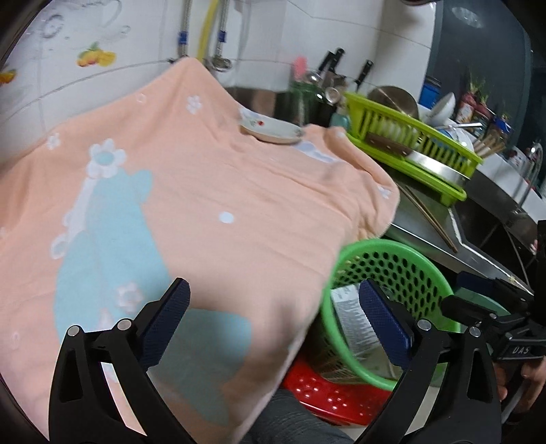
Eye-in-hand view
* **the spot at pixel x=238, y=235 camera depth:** 10.6 in
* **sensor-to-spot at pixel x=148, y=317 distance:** 2.8 in
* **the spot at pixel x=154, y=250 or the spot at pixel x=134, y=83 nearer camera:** the spot at pixel x=154, y=250
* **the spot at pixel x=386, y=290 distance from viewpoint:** 15.6 in
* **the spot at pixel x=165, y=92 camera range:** 15.2 in
